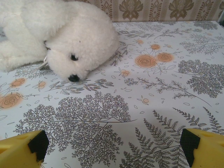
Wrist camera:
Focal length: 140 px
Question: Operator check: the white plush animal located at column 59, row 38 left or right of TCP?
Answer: left

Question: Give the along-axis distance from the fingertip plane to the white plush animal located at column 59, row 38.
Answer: 0.119 meters

